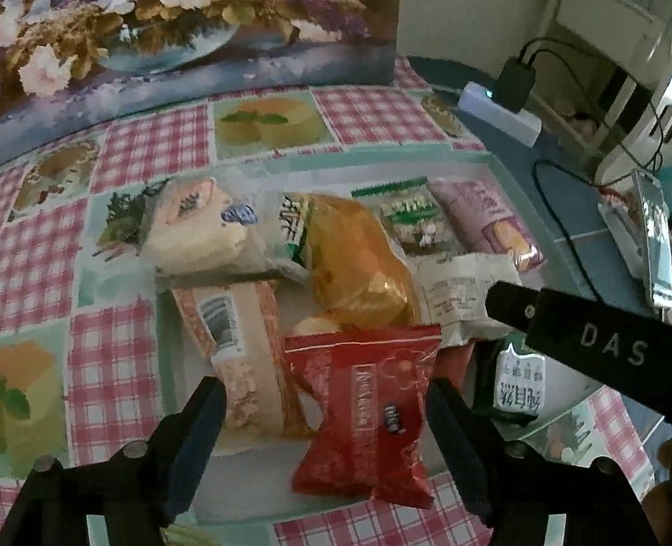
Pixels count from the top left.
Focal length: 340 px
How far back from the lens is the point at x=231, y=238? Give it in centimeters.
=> 15.9 cm
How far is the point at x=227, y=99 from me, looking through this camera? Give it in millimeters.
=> 345 mm
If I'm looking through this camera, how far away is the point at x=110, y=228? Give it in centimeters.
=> 23.4 cm
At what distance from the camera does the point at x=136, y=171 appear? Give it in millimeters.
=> 270 mm
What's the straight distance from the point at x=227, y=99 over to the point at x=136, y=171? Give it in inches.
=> 5.7 in
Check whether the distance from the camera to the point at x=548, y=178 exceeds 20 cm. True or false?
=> True
